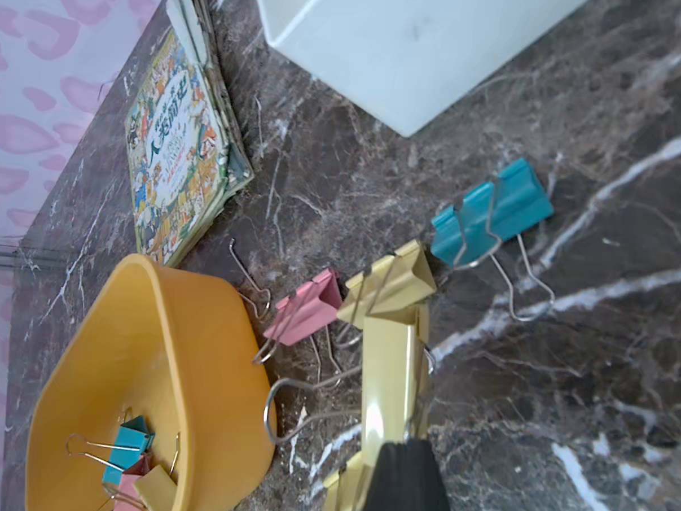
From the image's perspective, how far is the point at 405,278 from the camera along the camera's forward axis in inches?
6.80

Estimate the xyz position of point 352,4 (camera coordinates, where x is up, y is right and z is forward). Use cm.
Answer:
(8.3, 0.5, 13.3)

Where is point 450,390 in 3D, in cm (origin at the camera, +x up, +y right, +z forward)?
(-5.9, 5.3, 17.3)

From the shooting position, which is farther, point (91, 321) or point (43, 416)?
point (43, 416)

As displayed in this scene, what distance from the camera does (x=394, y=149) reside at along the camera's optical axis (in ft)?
0.699

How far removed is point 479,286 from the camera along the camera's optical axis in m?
0.169

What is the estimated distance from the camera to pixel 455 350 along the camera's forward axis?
17.4 cm

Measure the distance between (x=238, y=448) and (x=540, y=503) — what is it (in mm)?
154

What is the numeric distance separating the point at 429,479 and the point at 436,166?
0.483 ft

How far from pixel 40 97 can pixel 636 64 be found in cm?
71.2

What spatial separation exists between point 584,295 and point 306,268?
0.164 meters

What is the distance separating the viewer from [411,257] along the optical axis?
0.604ft

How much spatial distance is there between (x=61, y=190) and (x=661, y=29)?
76.9 centimetres

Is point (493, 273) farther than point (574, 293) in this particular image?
Yes

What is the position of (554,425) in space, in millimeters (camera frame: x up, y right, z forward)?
(-63, 86, 141)

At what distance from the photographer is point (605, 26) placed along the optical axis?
144 mm

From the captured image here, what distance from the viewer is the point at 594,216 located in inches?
5.45

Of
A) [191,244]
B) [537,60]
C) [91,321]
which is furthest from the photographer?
[191,244]

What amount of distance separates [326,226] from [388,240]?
50mm

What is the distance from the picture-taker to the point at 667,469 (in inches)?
4.51

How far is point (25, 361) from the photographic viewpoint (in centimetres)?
67.2

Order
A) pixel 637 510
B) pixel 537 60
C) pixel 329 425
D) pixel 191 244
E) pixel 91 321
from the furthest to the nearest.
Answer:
1. pixel 191 244
2. pixel 91 321
3. pixel 329 425
4. pixel 537 60
5. pixel 637 510
